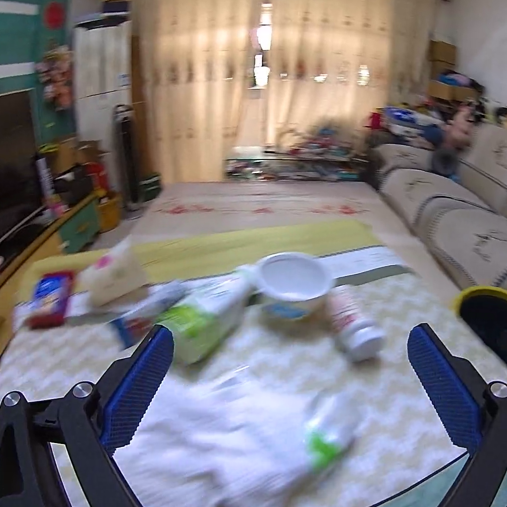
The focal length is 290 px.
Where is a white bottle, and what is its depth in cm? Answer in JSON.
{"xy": [361, 339], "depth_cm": 28.6}
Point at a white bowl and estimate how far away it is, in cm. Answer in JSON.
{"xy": [293, 282], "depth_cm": 36.0}
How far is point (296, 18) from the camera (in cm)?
206.7
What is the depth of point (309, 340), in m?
0.32
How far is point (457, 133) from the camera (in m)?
1.95
